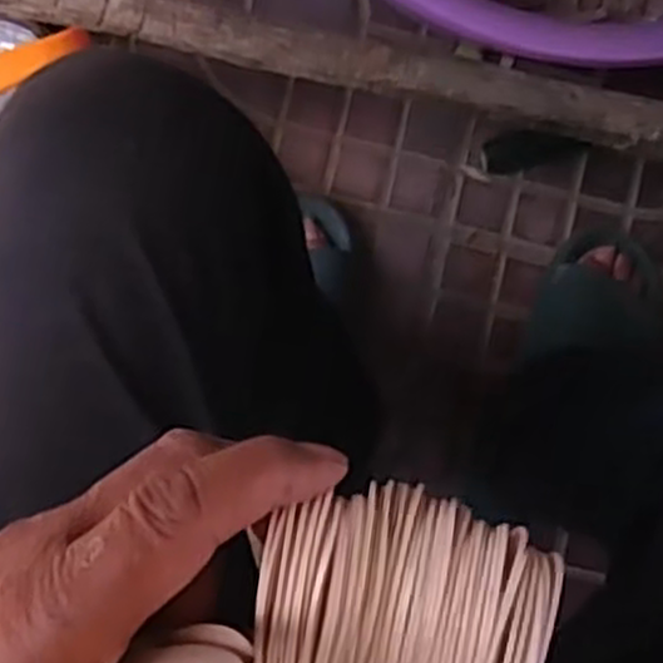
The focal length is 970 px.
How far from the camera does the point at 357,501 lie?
0.243 meters

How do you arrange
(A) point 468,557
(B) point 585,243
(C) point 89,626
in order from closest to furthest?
(C) point 89,626, (A) point 468,557, (B) point 585,243

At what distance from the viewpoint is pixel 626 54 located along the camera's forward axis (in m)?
0.663

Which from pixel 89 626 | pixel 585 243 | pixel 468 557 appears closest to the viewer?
pixel 89 626

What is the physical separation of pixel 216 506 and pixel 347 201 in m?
0.641

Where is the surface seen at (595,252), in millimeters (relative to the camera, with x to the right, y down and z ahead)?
(225, -67, 830)

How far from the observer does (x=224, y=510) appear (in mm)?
218

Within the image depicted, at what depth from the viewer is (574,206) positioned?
87.0 cm

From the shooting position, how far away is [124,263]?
0.341 metres

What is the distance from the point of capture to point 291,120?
845 millimetres

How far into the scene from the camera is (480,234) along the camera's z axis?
0.854 meters

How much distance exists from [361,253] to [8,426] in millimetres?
529

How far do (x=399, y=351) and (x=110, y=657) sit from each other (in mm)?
633

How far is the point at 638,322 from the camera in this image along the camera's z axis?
81.0cm

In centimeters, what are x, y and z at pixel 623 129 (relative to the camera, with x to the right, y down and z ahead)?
(18.7, -12.9, 62.5)

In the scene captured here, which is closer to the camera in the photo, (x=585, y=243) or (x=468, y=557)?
(x=468, y=557)

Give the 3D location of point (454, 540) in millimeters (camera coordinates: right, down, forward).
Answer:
(31, 52, 242)

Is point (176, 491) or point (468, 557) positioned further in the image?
point (468, 557)

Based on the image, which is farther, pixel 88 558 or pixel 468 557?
pixel 468 557

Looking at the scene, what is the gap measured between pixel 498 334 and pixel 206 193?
1.711 feet

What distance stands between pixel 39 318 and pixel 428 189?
1.851 ft

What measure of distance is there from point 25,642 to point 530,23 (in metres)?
0.569

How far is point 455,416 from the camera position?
0.817 m
